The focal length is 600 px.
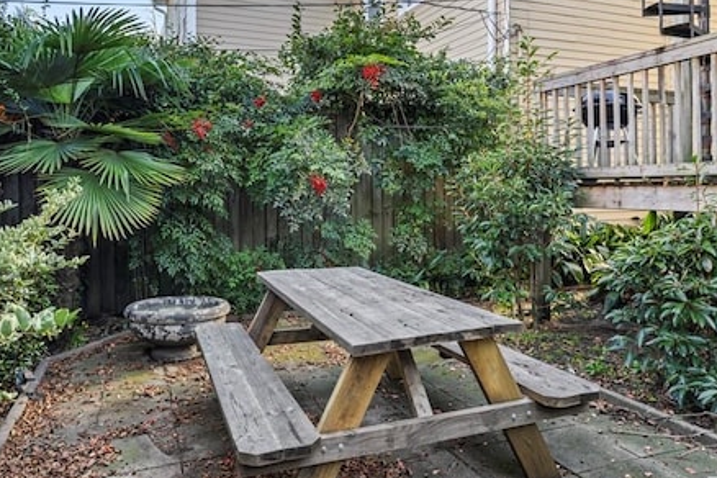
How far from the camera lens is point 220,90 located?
501cm

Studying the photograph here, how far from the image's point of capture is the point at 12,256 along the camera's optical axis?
318 cm

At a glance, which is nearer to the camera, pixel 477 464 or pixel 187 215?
pixel 477 464

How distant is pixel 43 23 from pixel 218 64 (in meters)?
1.45

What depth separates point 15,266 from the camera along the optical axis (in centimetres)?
317

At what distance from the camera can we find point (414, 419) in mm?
2210

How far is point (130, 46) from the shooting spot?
13.8ft

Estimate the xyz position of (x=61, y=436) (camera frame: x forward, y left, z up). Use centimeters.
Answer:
(294, 143, -94)

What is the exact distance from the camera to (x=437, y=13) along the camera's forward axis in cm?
886

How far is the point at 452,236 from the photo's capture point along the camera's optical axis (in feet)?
20.0

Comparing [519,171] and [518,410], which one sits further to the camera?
[519,171]

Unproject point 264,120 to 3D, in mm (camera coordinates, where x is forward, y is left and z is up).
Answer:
(5095, 815, 1031)

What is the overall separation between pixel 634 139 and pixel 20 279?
13.4 feet

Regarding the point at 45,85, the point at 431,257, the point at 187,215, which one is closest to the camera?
the point at 45,85

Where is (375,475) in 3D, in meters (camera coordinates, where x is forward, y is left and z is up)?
(2.49, -0.07, -0.95)

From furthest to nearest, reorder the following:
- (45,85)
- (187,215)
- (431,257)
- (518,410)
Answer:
(431,257) → (187,215) → (45,85) → (518,410)

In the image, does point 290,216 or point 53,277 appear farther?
point 290,216

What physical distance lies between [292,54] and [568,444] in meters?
4.19

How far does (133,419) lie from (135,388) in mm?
494

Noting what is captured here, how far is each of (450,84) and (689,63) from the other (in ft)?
7.09

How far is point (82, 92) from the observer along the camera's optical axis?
159 inches

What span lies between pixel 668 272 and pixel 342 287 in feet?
5.71

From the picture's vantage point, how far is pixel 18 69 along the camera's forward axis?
396 centimetres
